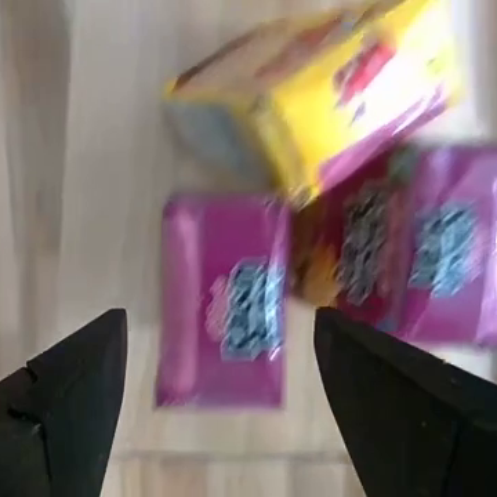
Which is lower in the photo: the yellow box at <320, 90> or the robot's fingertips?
the robot's fingertips
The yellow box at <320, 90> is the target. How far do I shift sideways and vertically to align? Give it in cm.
3.1 right; 5.3 up
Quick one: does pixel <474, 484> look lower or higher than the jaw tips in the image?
lower
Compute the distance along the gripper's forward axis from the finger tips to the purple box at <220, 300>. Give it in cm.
2.7
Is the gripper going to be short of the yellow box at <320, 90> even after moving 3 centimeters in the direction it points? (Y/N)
Y
